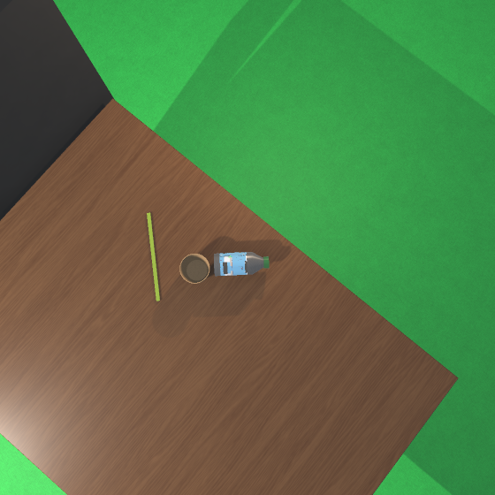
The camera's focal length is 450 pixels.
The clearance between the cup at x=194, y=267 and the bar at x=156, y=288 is 7.2 centimeters.
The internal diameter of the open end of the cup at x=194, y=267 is 7.2 centimeters.
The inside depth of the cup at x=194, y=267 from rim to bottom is 5.4 centimeters.
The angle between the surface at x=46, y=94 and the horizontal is 90°.
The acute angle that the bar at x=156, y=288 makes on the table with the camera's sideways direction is 82°.
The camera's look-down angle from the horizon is 82°.
